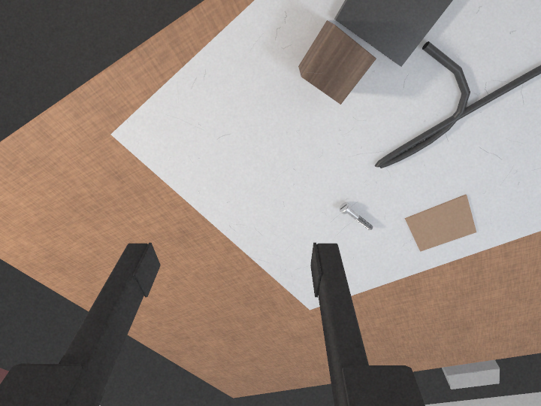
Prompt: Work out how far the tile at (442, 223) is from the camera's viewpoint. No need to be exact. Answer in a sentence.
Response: The tile at (442, 223) sits about 36cm away.

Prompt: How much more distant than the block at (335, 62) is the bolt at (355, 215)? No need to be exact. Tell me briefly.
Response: Estimated 13cm.

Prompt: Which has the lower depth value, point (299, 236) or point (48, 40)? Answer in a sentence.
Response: That would be point (299, 236).

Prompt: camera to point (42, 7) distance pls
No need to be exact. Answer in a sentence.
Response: It's about 96cm away.

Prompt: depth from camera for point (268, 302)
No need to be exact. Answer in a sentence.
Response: It's roughly 49cm from the lens.

